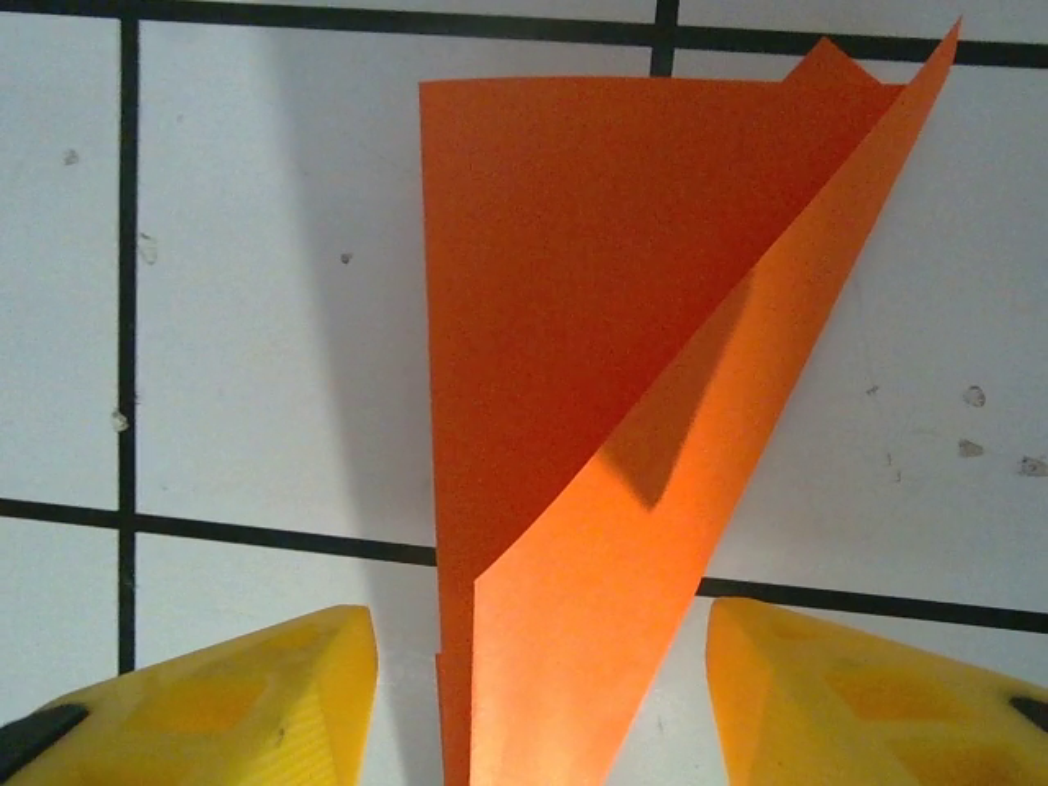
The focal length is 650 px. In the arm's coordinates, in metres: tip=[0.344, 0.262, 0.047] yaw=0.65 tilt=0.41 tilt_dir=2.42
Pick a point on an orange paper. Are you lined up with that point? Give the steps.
Orange paper: pixel (645, 241)
Where the gripper would land: (551, 563)
Gap right in the picture ≈ 0.018 m
Gap up in the picture ≈ 0.060 m
Picture right, in the arm's axes = (cos(yaw), sin(yaw)) = (cos(0.65), sin(0.65)) = (0.796, 0.605)
Picture up, in the arm's axes = (-sin(yaw), cos(yaw)) = (-0.605, 0.796)
Move = gap right × picture right + gap up × picture up = 0.018 × (0.796, 0.605) + 0.060 × (-0.605, 0.796) = (-0.022, 0.059) m
New position = tip + move = (0.344, 0.262) + (-0.022, 0.059) = (0.322, 0.321) m
Length of the move = √((-0.022)² + 0.059²) = 0.063 m
Lined up (within 0.02 m)? 0.063 ≥ 0.02, so no
